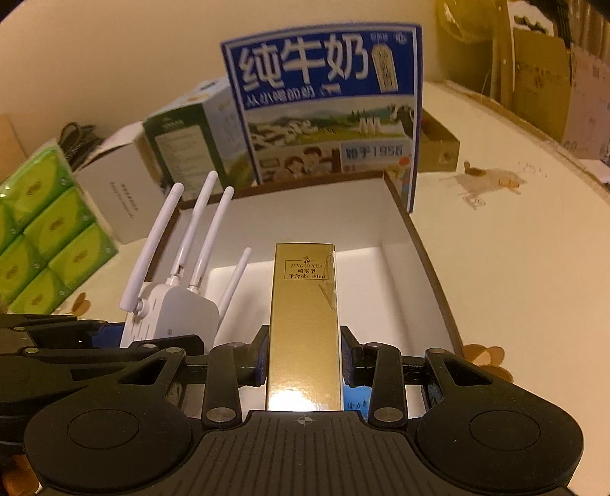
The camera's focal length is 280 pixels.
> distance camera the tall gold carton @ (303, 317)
129 mm
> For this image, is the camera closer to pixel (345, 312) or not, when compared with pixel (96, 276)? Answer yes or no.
yes
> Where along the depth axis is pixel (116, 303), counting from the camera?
380 mm
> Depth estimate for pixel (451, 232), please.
374 mm
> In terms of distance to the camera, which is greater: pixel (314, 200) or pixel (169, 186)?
pixel (169, 186)
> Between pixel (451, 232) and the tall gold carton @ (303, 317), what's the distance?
334 mm
